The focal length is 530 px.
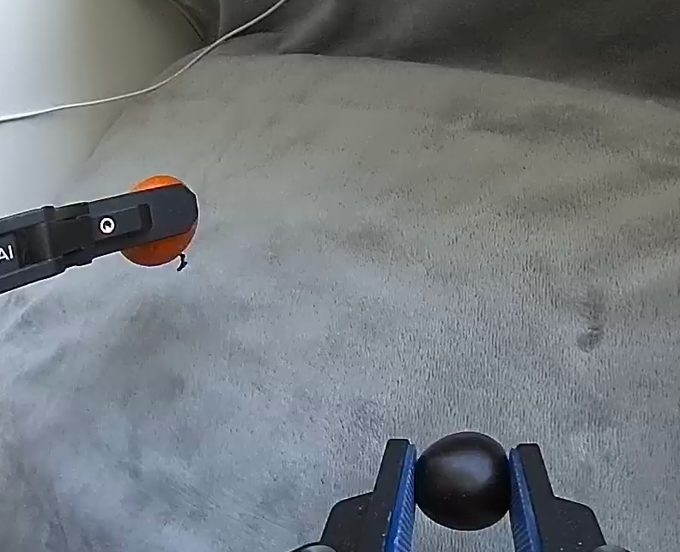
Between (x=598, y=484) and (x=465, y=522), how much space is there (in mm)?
61

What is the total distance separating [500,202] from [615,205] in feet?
0.149

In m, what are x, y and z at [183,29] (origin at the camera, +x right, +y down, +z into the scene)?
(-0.147, -0.216, 0.420)

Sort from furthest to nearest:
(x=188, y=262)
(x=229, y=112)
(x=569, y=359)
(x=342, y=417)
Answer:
(x=229, y=112) → (x=188, y=262) → (x=342, y=417) → (x=569, y=359)

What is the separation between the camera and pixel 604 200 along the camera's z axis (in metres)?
0.182

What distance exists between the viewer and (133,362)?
9.89 inches

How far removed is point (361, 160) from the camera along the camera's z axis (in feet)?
0.806

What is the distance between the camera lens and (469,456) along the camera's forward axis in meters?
0.107

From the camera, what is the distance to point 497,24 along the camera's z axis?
24.9cm

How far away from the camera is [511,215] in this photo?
0.197 m

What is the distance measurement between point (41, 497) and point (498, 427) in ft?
0.797

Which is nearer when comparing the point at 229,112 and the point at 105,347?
the point at 105,347

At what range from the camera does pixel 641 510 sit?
12.7 centimetres

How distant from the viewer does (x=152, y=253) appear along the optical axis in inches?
7.67

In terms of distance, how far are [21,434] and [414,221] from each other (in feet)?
0.852

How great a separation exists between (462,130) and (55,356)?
0.853ft

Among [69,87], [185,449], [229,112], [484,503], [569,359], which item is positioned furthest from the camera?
[69,87]

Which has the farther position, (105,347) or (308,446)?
(105,347)

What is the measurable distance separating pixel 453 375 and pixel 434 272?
0.043 m

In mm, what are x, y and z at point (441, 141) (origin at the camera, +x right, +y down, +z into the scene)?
(44, -61, 230)

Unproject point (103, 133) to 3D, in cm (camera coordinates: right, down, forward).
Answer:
(-20.0, -11.8, 39.7)

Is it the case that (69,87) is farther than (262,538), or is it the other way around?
(69,87)

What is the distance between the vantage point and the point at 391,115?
252mm
